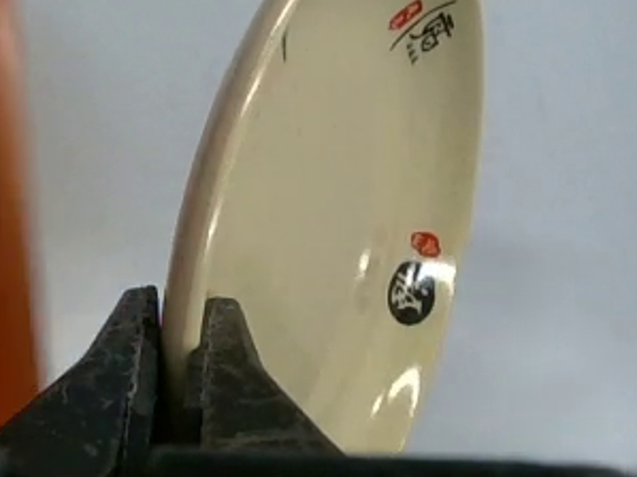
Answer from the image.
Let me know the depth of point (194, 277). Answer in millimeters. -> 120 mm.
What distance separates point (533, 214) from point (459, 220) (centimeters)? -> 39.1 cm.
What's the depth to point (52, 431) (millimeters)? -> 83 mm.
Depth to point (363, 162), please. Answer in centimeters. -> 21.3 cm.
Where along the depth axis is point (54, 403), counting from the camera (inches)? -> 3.6 in.
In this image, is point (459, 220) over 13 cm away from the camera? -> Yes.
